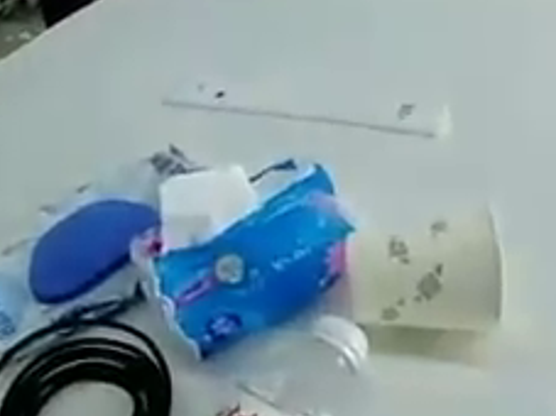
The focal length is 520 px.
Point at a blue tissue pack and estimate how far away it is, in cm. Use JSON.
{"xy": [226, 287], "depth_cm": 31.5}
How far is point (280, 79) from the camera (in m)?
0.574
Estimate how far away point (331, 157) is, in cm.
44.9
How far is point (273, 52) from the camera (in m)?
0.640
